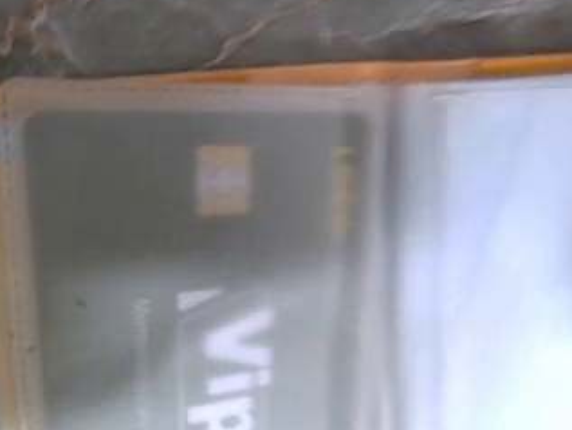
[request] Compute the depth of the surface at x=419, y=409 in camera coordinates. Roughly is fine. Spell it out.
[reply] fourteen centimetres
[request] From the camera, how far is the surface at x=525, y=76? Roughly is fine. Spell it out.
[reply] thirteen centimetres
[request] Quick check: how far is the surface at x=423, y=345 from the surface at x=525, y=76? Roughly is fine. Spell it out.
[reply] six centimetres
[request] Does the gap between the lens and the surface at x=22, y=40 exceed 6 centimetres?
[reply] yes
